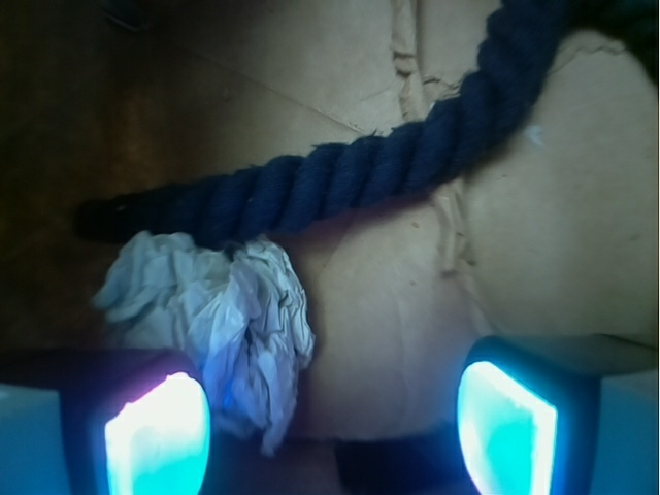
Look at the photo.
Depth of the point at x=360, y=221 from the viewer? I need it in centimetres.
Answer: 10.8 cm
